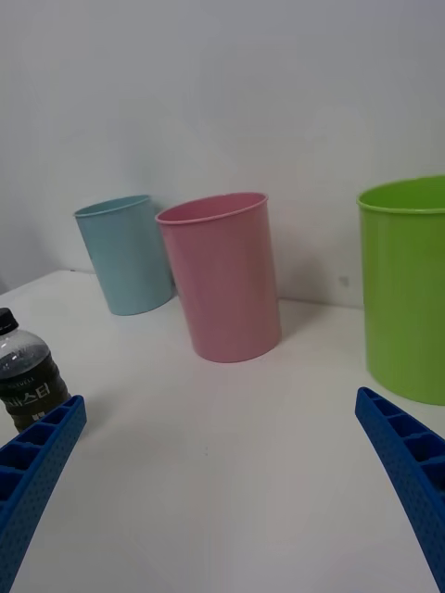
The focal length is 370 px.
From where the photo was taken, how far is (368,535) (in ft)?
0.957

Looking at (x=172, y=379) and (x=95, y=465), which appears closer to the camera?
(x=95, y=465)

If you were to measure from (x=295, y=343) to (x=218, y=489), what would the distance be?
0.267 meters

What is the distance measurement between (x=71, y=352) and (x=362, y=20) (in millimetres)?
672

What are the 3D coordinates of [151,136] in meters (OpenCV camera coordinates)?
(-0.136, -0.331, 0.738)

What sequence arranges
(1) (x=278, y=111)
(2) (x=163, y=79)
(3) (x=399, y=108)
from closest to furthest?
1. (3) (x=399, y=108)
2. (1) (x=278, y=111)
3. (2) (x=163, y=79)

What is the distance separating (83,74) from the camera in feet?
2.527

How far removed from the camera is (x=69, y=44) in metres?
0.759

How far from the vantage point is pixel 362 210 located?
391 millimetres

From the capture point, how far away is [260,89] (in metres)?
0.569

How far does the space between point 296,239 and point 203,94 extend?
0.987 ft

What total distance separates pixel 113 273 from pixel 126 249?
59 mm

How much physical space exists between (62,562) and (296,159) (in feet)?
1.933

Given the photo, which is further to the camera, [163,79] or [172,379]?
[163,79]

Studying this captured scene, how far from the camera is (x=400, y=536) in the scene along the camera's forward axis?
0.286m

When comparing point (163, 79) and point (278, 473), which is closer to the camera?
point (278, 473)

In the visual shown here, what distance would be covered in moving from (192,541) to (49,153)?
981 mm

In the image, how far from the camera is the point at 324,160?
0.556m

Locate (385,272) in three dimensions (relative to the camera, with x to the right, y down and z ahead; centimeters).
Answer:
(17.5, -2.8, 38.1)

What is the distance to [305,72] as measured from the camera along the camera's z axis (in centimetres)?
51.8

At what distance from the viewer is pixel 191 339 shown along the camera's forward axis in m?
0.631

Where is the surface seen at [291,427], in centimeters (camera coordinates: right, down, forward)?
(8.2, 14.5, 41.1)

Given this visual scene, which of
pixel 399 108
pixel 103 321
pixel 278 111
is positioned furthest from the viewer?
pixel 103 321
